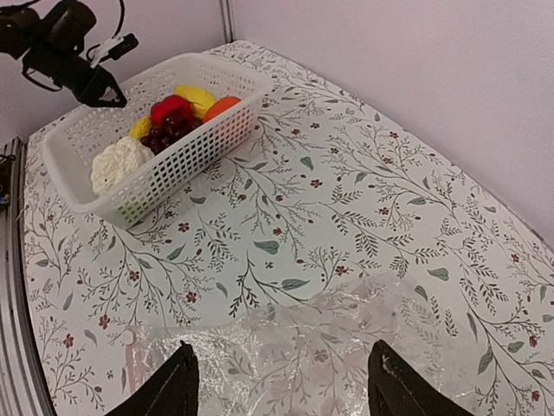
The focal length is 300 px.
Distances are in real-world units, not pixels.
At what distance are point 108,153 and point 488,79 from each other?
1.851 ft

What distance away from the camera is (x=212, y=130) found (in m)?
0.395

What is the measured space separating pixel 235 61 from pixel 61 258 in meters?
0.624

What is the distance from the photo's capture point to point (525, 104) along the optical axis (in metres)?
0.304

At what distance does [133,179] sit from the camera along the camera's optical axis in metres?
0.325

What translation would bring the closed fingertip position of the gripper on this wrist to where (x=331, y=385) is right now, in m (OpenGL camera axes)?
(0.053, -0.132, -0.170)

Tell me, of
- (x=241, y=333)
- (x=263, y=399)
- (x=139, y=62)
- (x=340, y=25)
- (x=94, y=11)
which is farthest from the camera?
(x=139, y=62)

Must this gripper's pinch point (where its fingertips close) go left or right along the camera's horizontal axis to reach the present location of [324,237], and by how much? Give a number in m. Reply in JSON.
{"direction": "right", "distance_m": 0.058}

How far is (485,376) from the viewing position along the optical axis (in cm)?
24.4

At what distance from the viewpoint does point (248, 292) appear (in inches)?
13.13

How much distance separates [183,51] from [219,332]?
2.713ft

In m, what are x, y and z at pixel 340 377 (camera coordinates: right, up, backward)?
(0.065, -0.178, -0.268)

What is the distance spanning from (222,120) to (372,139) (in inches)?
10.32

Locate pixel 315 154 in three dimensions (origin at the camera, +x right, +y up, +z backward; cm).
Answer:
(6.0, 8.4, -47.2)

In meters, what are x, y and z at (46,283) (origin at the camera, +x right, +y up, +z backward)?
(-0.347, -0.116, -0.336)

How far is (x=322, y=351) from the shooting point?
0.287m

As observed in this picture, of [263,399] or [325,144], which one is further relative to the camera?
[325,144]

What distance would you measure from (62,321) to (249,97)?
41.8 cm

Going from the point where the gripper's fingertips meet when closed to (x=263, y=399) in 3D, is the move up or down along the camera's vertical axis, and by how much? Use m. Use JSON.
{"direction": "down", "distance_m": 0.144}

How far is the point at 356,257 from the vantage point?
0.355 m

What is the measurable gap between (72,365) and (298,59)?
76.5 cm

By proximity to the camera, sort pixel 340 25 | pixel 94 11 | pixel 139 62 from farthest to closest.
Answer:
1. pixel 139 62
2. pixel 94 11
3. pixel 340 25

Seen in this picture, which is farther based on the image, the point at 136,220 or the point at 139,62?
the point at 139,62

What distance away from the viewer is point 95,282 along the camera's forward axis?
0.341 meters

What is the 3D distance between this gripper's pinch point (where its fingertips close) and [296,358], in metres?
0.220

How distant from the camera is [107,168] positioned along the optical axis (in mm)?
352
